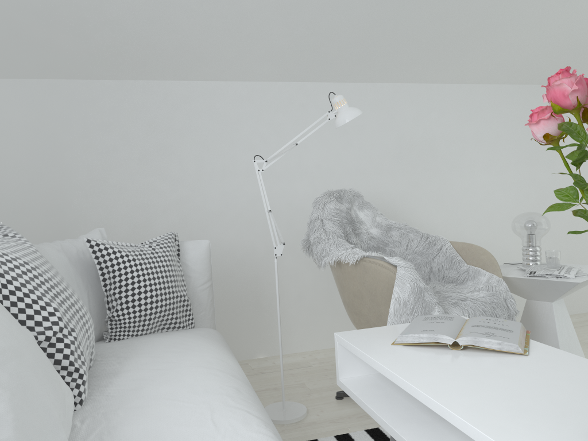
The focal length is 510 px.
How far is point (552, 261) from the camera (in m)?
2.349
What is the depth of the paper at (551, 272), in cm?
238.6
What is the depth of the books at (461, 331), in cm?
141.7
